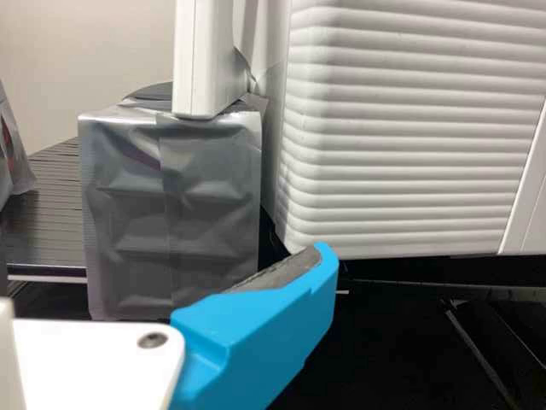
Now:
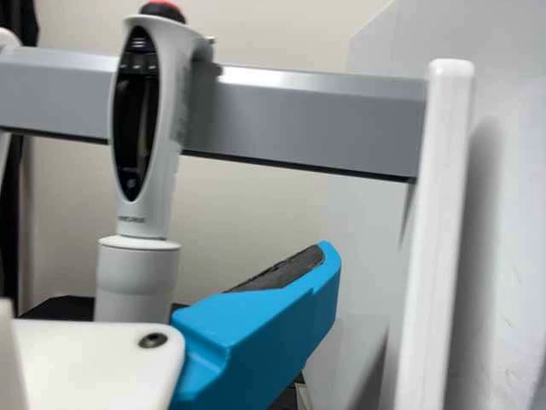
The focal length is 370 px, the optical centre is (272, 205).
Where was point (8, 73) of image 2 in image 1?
out of view
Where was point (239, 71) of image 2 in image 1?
out of view
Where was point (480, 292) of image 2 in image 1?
out of view
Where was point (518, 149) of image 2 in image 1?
out of view
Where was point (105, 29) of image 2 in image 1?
out of view
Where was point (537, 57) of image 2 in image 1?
out of view
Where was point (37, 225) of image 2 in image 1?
out of view
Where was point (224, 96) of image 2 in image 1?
out of view
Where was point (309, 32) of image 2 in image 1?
out of view
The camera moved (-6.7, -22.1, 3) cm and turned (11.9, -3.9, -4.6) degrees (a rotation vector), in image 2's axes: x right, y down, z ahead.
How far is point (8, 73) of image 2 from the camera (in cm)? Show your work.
Same point in image 1: out of view, so can't triangulate
Estimated depth ≈ 21.7 cm
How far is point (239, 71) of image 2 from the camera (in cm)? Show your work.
Same point in image 1: out of view, so can't triangulate
Estimated depth ≈ 19.8 cm
